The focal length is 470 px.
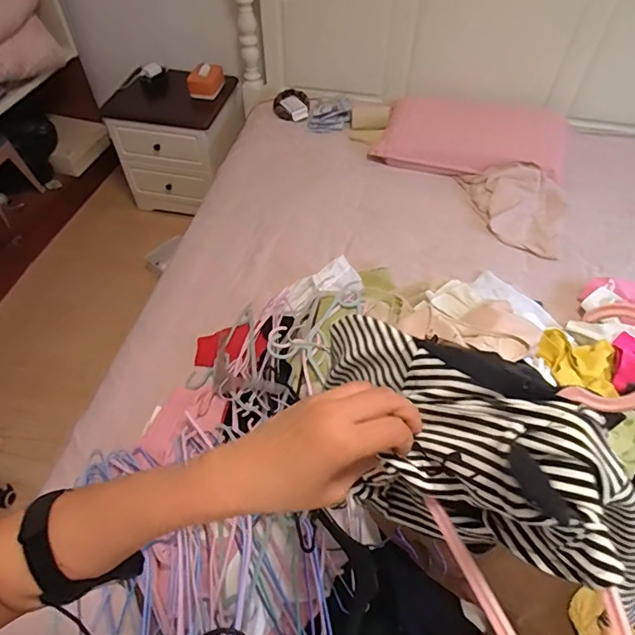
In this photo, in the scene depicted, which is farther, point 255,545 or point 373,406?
point 255,545

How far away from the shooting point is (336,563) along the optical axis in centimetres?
86.2

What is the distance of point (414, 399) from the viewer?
0.386m

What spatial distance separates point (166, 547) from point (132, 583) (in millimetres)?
76

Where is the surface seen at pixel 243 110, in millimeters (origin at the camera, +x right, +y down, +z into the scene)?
(-311, -867, 1977)

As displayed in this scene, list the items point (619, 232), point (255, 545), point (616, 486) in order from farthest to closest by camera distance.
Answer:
point (619, 232)
point (255, 545)
point (616, 486)

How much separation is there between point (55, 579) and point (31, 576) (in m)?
0.016

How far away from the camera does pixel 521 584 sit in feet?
2.476

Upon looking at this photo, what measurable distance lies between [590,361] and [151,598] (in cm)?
101.2

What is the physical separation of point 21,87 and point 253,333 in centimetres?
129.1

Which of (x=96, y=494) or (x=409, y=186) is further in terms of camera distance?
(x=409, y=186)

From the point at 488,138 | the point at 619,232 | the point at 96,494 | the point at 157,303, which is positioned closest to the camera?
the point at 96,494

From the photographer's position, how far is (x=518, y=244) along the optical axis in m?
1.446

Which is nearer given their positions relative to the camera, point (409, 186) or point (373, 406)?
point (373, 406)

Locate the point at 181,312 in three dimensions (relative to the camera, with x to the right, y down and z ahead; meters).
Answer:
(-0.365, -0.014, 1.263)

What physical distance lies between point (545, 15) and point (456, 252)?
926mm

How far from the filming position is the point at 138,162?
191.9 cm

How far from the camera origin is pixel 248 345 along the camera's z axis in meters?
1.168

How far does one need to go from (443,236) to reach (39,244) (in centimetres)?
155.6

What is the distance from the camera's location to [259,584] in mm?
853

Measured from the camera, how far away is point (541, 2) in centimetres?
159.3

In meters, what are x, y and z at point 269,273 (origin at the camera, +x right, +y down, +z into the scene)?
(-0.141, -0.127, 1.376)

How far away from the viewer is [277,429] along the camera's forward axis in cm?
34.0
